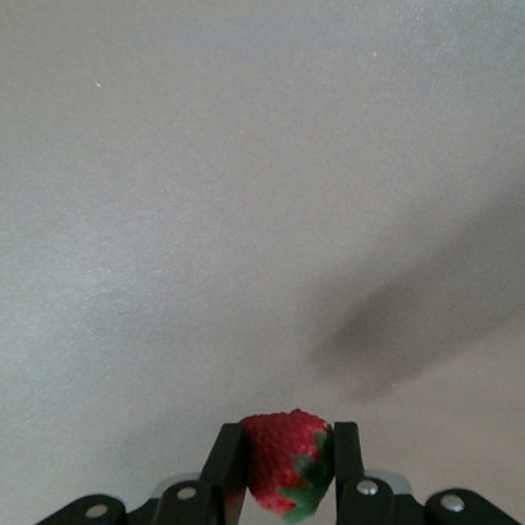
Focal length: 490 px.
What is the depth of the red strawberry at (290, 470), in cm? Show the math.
True size ≈ 3.3 cm
Edges: (285, 413), (296, 522)
Size in the image = √((296 - 285)² + (522 - 413)²) = 110 px
Distance from the camera = focal length × true size / size in the image = 490 × 3.3 / 110 = 14.7 cm
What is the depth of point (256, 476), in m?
0.146
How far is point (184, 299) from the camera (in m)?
0.210
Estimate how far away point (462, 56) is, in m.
0.183
